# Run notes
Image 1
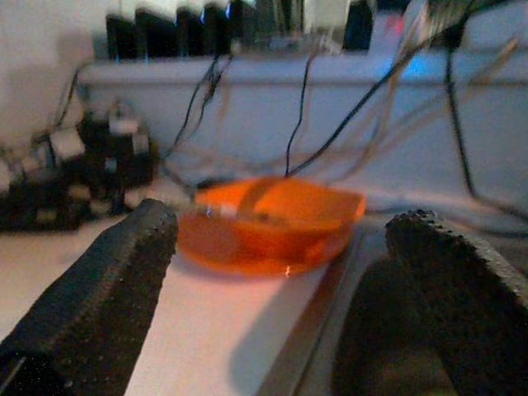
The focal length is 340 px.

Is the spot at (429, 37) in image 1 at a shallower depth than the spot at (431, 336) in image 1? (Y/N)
N.
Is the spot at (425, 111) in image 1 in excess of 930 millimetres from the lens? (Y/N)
N.
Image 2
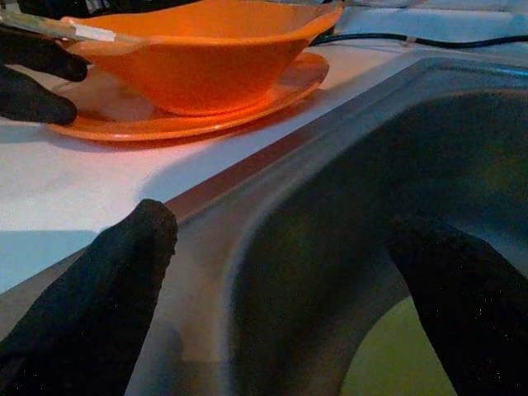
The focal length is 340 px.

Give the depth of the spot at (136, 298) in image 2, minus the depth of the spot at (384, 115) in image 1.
-404 millimetres.
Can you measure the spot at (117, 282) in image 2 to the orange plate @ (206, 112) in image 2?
Approximately 178 millimetres.
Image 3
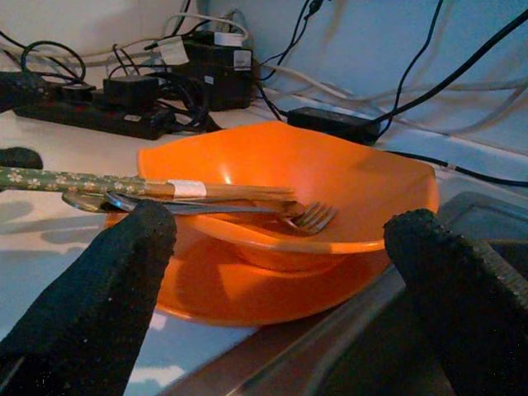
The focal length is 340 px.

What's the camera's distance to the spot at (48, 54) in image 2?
Approximately 224 millimetres.
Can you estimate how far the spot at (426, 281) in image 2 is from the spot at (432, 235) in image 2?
Approximately 12 millimetres.
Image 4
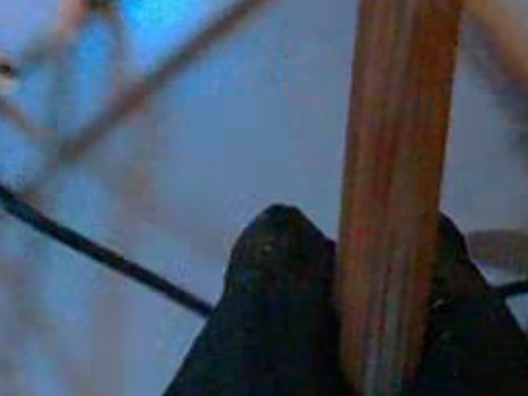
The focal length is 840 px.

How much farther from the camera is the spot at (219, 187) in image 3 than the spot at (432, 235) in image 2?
132 millimetres.
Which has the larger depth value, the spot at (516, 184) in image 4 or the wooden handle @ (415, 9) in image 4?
The spot at (516, 184) in image 4.
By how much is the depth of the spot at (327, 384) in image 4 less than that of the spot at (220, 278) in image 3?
139 millimetres.
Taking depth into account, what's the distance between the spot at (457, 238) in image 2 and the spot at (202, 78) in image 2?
Approximately 161 millimetres.
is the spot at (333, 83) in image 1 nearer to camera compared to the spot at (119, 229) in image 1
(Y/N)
N.
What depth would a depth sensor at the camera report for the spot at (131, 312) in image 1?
Approximately 69 millimetres.
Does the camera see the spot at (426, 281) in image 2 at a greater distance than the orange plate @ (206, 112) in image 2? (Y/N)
N.
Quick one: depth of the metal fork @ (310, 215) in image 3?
Approximately 271 millimetres.
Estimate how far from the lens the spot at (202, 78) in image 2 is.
Approximately 193 millimetres.
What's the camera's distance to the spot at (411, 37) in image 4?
Approximately 71 millimetres.
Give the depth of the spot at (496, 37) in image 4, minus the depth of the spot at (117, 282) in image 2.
260 millimetres.
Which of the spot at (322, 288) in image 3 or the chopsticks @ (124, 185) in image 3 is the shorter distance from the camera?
The chopsticks @ (124, 185) in image 3.
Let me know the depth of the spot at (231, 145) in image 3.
Approximately 294 millimetres.
